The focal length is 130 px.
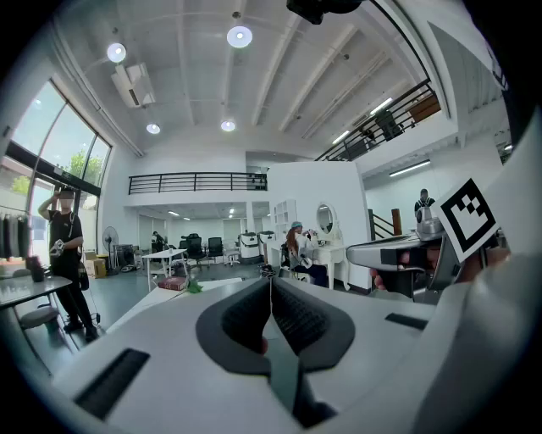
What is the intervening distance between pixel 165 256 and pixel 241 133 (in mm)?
6046

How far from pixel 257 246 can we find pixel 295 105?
6114mm

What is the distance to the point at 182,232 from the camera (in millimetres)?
6960

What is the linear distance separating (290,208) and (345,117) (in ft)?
19.324

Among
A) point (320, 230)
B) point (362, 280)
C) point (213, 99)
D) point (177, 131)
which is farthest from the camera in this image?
point (177, 131)

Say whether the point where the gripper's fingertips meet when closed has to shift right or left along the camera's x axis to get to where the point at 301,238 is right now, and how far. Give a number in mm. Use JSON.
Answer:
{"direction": "right", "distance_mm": 494}

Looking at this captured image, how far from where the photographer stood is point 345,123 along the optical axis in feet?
17.812

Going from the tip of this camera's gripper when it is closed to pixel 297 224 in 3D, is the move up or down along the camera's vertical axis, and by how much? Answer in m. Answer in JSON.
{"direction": "down", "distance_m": 0.154}

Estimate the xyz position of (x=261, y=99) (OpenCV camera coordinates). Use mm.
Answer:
(-316, -4624, 4283)

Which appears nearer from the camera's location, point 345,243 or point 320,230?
point 345,243

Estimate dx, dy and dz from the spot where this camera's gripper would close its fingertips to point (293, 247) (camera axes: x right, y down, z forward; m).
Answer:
(0.363, 0.494, 1.779)

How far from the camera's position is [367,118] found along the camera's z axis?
4.235 metres

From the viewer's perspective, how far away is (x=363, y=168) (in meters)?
3.076

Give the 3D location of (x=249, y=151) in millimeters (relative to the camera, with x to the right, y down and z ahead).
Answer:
(-944, -2932, 5834)

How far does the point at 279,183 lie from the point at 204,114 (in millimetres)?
4565

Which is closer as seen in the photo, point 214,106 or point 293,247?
point 293,247

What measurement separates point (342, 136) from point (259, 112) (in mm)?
4603

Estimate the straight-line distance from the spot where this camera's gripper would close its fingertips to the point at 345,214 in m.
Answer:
2.306

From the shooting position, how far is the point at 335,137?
6487 millimetres

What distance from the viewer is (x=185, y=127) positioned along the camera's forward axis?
4.735 meters

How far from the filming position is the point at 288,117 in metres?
5.316

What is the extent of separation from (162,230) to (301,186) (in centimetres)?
764.8

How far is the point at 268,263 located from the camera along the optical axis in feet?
12.825

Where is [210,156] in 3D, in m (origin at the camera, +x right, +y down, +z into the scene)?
(-2.558, -2.433, 5.089)

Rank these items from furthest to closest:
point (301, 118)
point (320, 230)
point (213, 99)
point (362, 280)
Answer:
point (301, 118), point (213, 99), point (320, 230), point (362, 280)

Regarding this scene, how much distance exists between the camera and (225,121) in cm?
406.4

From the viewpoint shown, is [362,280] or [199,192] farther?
[199,192]
